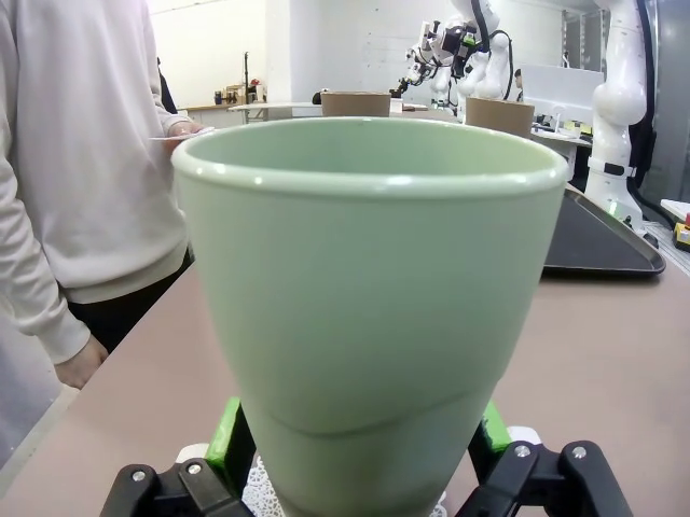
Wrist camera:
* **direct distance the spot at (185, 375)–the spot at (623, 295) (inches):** 15.7
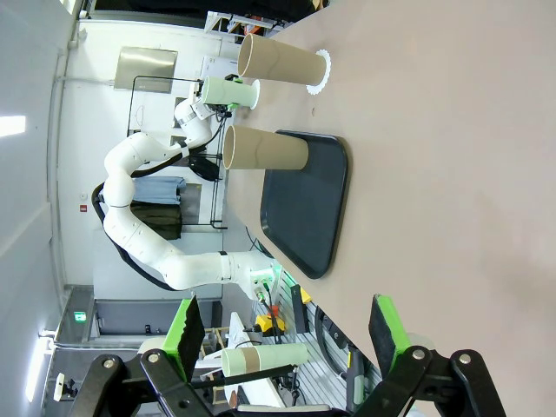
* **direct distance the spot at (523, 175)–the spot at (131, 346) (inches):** 187.9
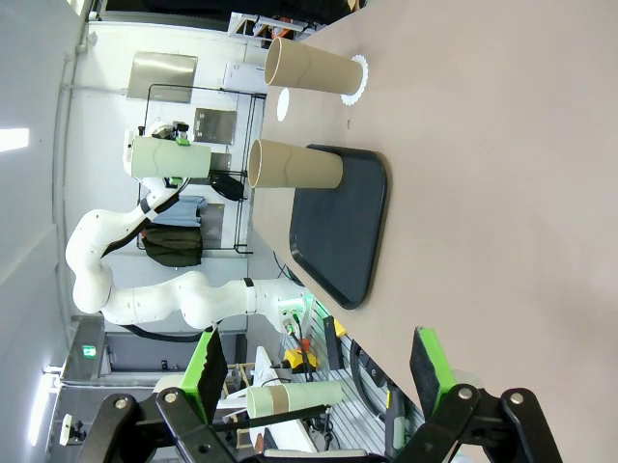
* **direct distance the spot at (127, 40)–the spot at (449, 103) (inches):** 173.3
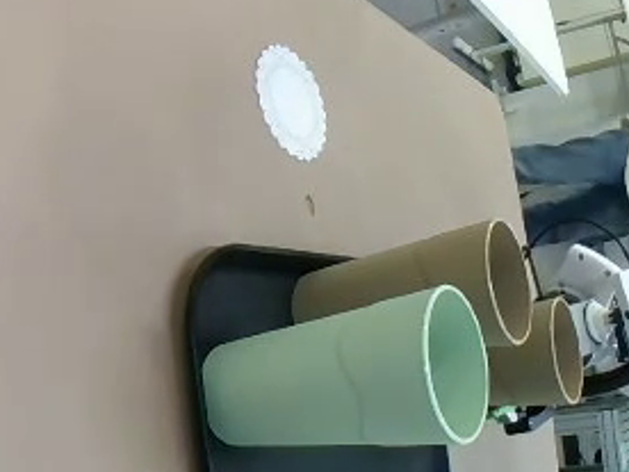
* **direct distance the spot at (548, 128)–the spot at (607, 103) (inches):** 13.3
